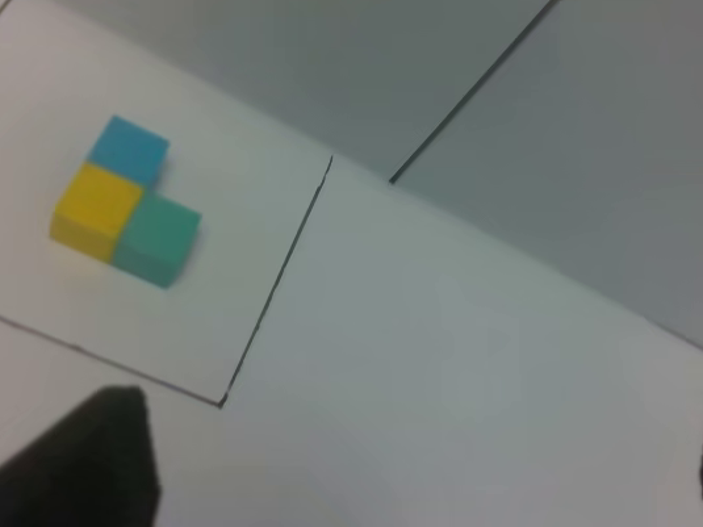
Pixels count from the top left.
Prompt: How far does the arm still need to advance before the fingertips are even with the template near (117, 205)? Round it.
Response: The forward distance from the fingertips along the gripper's pointing direction to the template near (117, 205) is 14 inches.

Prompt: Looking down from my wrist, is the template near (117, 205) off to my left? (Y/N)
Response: Y

